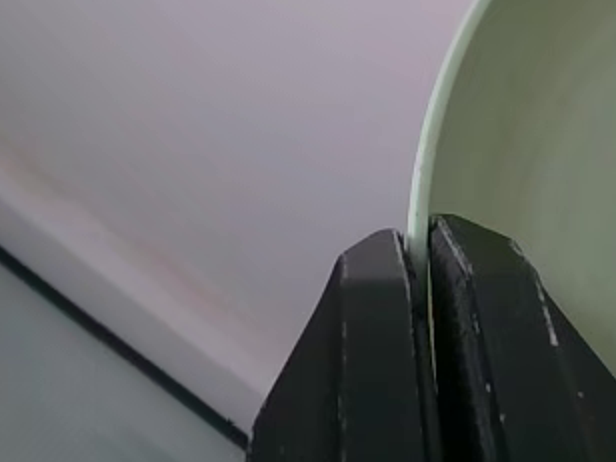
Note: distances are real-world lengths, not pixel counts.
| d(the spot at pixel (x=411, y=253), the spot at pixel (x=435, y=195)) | 1.3 centimetres. |
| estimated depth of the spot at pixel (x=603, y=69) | 12.0 centimetres. |
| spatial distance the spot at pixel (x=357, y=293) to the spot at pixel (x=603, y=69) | 6.8 centimetres. |
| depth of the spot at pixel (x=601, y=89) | 12.1 centimetres. |
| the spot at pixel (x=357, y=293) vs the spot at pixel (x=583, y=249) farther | The spot at pixel (x=583, y=249). |
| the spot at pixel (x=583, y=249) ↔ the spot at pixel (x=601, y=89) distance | 2.5 centimetres. |
